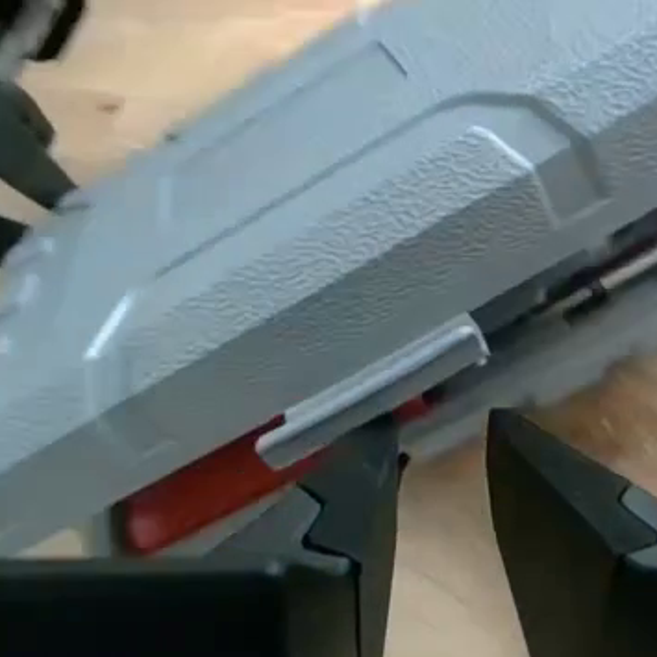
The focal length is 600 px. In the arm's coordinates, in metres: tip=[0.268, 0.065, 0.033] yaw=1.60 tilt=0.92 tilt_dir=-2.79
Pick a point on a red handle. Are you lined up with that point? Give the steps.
Red handle: pixel (217, 485)
Where the gripper would land if lowered straight down: (514, 497)
Error right in the picture ≈ -0.068 m
Error up in the picture ≈ 0.002 m
Picture right, in the arm's axes = (cos(yaw), sin(yaw)) = (cos(1.60), sin(1.60)) = (-0.029, 1.000)
Picture up, in the arm's axes = (-sin(yaw), cos(yaw)) = (-1.000, -0.029)
Move = error right * picture right + error up * picture up = -0.068 * (-0.029, 1.000) + 0.002 * (-1.000, -0.029) = (0.000, -0.068) m
Target = tip + move = (0.268, 0.065) + (0.000, -0.068) = (0.268, -0.003) m
Length of the move = sqrt(0.000^2 + (-0.068)^2) = 0.068 m
Lined up (within 0.02 m)? 0.068 >= 0.02, so no
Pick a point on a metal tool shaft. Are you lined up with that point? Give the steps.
Metal tool shaft: pixel (656, 248)
Where the gripper would land if lowered straight down: (514, 497)
Error right in the picture ≈ 0.042 m
Error up in the picture ≈ 0.042 m
Picture right, in the arm's axes = (cos(yaw), sin(yaw)) = (cos(1.60), sin(1.60)) = (-0.029, 1.000)
Picture up, in the arm's axes = (-sin(yaw), cos(yaw)) = (-1.000, -0.029)
Move = error right * picture right + error up * picture up = 0.042 * (-0.029, 1.000) + 0.042 * (-1.000, -0.029) = (-0.043, 0.041) m
Target = tip + move = (0.268, 0.065) + (-0.043, 0.041) = (0.225, 0.106) m
Length of the move = sqrt((-0.043)^2 + 0.041^2) = 0.059 m
Lined up (within 0.02 m)? 0.059 >= 0.02, so no
